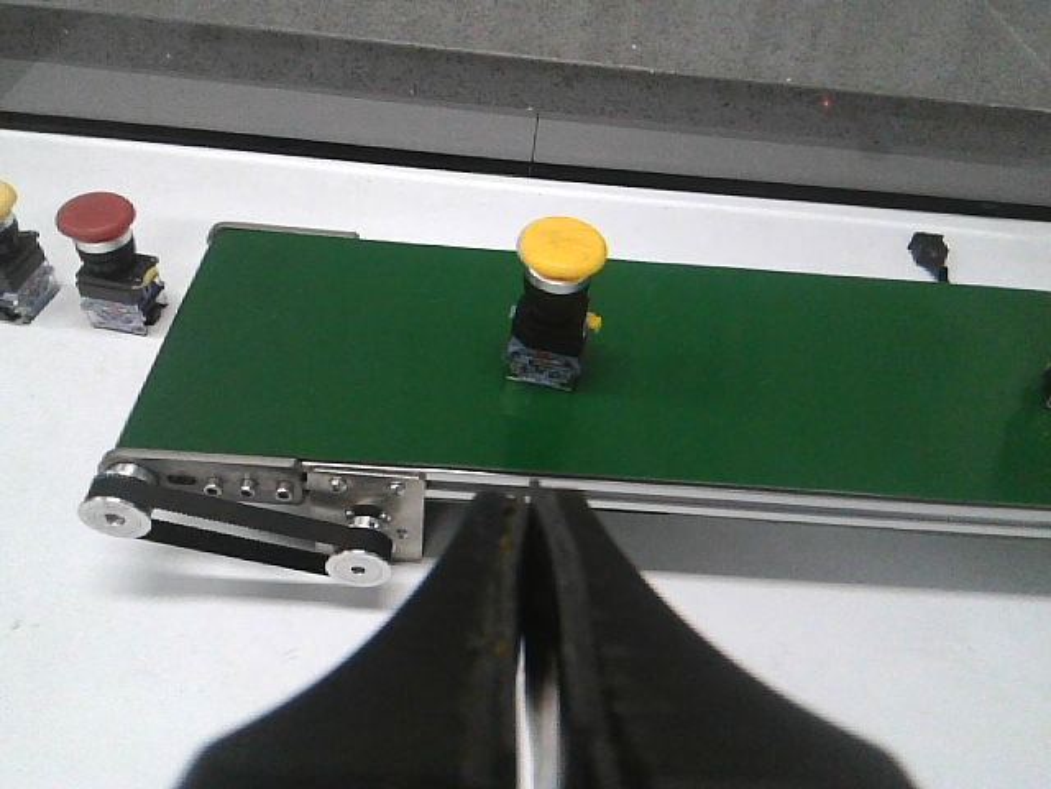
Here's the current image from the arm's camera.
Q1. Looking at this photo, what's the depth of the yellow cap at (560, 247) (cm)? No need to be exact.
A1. ~32 cm

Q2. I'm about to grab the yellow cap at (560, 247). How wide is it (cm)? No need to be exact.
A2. ~4 cm

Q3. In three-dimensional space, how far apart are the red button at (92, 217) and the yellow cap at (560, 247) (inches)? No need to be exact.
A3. ~10 in

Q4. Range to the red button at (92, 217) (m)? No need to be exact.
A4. ~0.42 m

